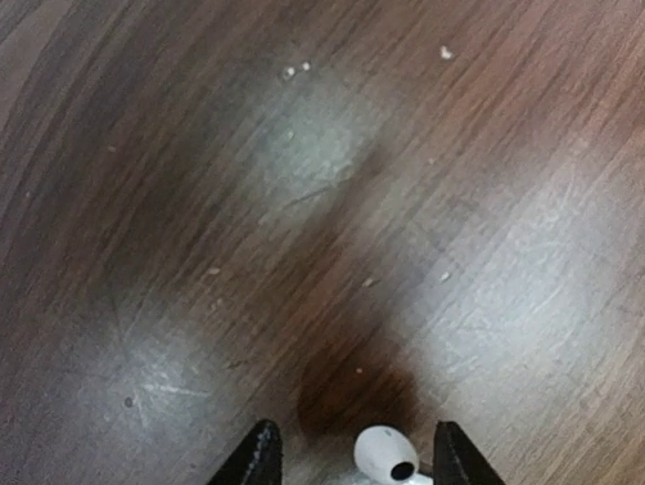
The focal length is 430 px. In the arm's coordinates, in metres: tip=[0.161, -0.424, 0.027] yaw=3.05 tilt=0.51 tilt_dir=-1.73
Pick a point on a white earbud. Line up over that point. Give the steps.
White earbud: at (386, 456)
Spot straight below the gripper: (355, 418)
Gap right in the picture ≈ 0.008 m
Gap up in the picture ≈ -0.007 m
Picture right, in the arm's axes = (cos(yaw), sin(yaw)) = (cos(3.05), sin(3.05)) = (-0.996, 0.091)
Picture up, in the arm's axes = (-sin(yaw), cos(yaw)) = (-0.091, -0.996)
Move = gap right × picture right + gap up × picture up = 0.008 × (-0.996, 0.091) + (-0.007) × (-0.091, -0.996) = (-0.007, 0.008) m
New position = tip + move = (0.161, -0.424) + (-0.007, 0.008) = (0.154, -0.416) m
Distance to move = √((-0.007)² + 0.008²) = 0.011 m
Lined up before moving (within 0.02 m)? 0.011 < 0.02, so yes
